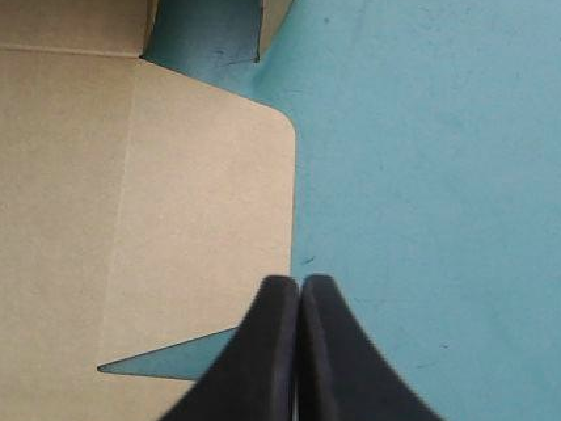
How much farther than the spot at (332, 390) is the spot at (475, 337) from the camera? Use millimeters.
=> 286 mm.
Is the gap between the camera and the spot at (302, 321) smaller than 40 mm? Yes or no?
=> No.
Report the depth value at the spot at (97, 114). Use millimeters.
=> 375 mm.
Please tell me the depth of the spot at (53, 379) as seen from the camera. Use millimeters.
=> 337 mm.
Work out how far the spot at (16, 85) is from the camera's viewpoint. Use millimeters.
=> 374 mm.
Depth of the spot at (444, 105) from the viewer? Use millimeters.
=> 401 mm.
Quick check: how far is the spot at (444, 105) from the spot at (475, 337)? Use millimeters.
=> 140 mm.
